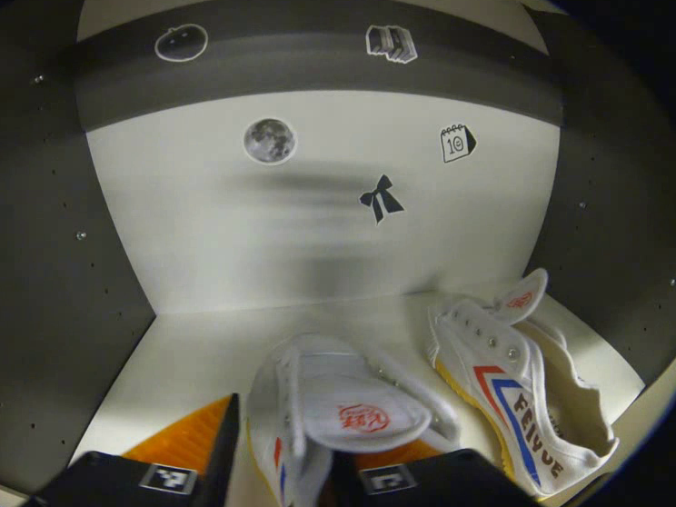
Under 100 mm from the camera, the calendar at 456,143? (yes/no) no
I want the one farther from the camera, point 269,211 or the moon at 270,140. That would be point 269,211.
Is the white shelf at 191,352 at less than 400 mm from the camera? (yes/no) yes
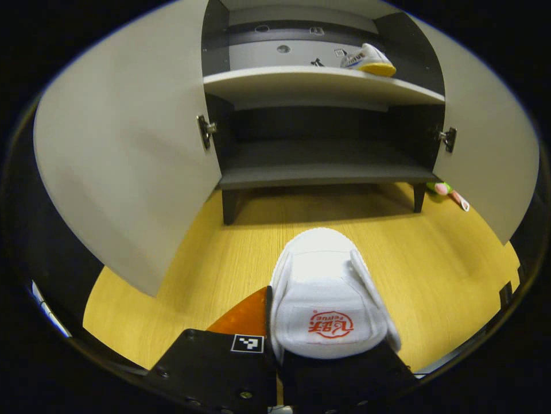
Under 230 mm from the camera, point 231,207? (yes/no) no
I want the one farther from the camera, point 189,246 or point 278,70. That would be point 189,246.
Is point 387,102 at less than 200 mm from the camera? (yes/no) no
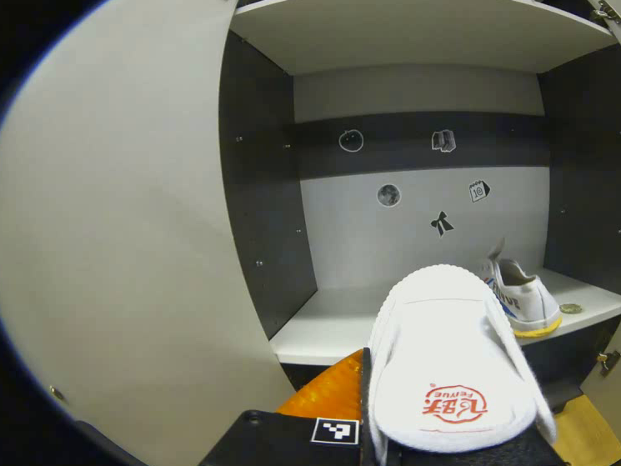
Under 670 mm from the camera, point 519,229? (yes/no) yes
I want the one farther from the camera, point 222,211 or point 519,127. That would be point 519,127.
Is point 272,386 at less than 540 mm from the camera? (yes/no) yes
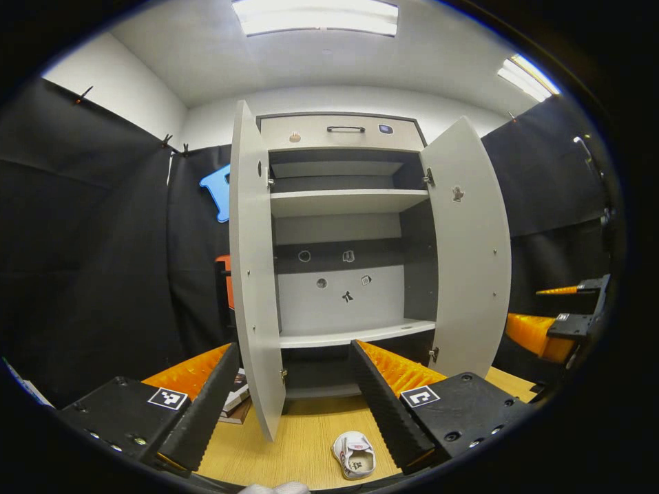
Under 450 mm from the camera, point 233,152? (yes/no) yes
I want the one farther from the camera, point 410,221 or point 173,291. That would be point 173,291.
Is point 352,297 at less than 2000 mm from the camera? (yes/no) yes
